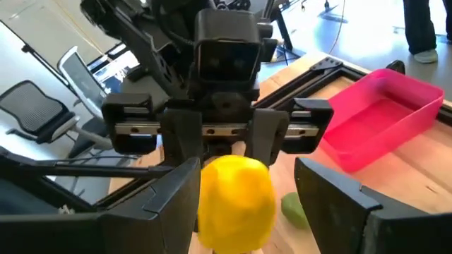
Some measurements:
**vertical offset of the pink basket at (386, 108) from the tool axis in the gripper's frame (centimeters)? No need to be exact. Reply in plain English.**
The gripper's vertical error to the pink basket at (386, 108), expressed in its own frame, is 6 centimeters down.

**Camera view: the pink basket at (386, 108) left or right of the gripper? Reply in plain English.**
Measured against the claw, the pink basket at (386, 108) lies right.

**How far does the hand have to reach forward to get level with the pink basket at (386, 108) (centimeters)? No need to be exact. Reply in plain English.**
The fingertips would draw level with the pink basket at (386, 108) after a forward move of 33 centimeters.

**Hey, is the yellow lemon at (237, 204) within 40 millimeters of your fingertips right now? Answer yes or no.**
yes

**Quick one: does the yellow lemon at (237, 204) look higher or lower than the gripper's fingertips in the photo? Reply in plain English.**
The yellow lemon at (237, 204) is lower in the photo.

